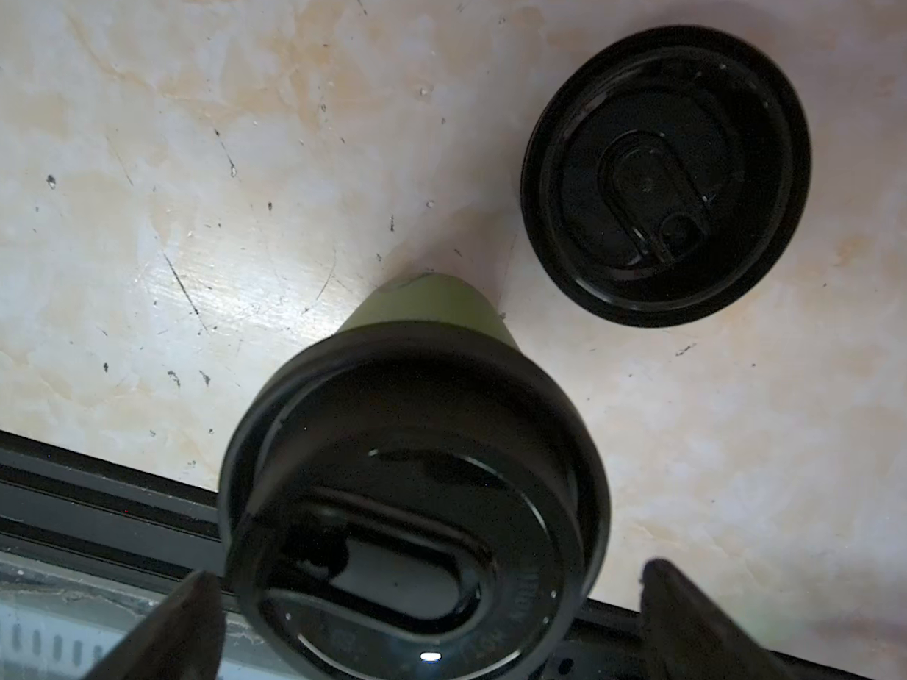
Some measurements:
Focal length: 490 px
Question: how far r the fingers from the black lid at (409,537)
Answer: 1.1 cm

